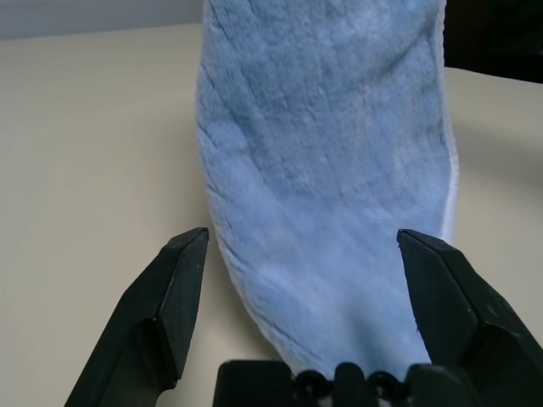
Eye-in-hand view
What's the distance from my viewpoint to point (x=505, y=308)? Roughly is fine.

Roughly 0.07 m from the viewpoint.

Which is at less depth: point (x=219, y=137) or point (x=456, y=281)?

It's point (x=456, y=281).

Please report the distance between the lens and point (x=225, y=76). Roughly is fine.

I'd estimate 0.13 m.

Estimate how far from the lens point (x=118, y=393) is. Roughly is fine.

The camera is 0.06 m from point (x=118, y=393).

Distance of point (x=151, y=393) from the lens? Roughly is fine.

0.08 m, roughly.

